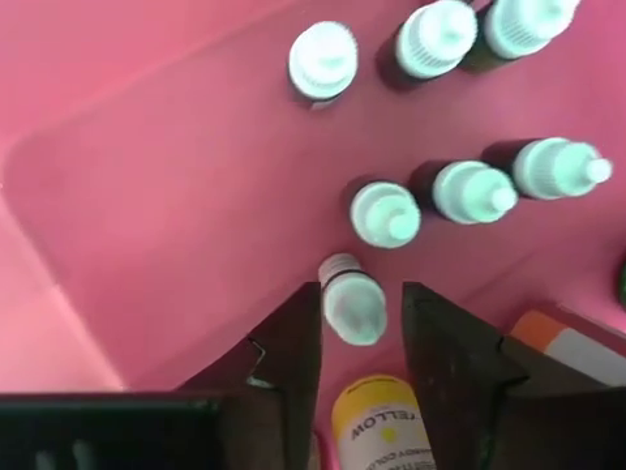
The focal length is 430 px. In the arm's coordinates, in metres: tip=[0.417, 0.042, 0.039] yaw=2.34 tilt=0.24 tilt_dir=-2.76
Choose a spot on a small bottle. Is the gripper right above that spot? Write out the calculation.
Small bottle: pixel (352, 293)
Spot straight below the gripper: (370, 305)
Offset right in the picture: about -0.004 m
Offset up in the picture: about 0.003 m
Picture right, in the arm's axes = (cos(yaw), sin(yaw)) = (cos(2.34), sin(2.34)) = (-0.696, 0.718)
Picture up, in the arm's axes = (-sin(yaw), cos(yaw)) = (-0.718, -0.696)
Move = offset right * picture right + offset up * picture up = -0.004 * (-0.696, 0.718) + 0.003 * (-0.718, -0.696) = (0.001, -0.005) m
New position = tip + move = (0.417, 0.042) + (0.001, -0.005) = (0.418, 0.037) m
Distance to move = sqrt(0.001^2 + (-0.005)^2) = 0.005 m
Lined up (within 0.02 m)? 0.005 < 0.02, so yes
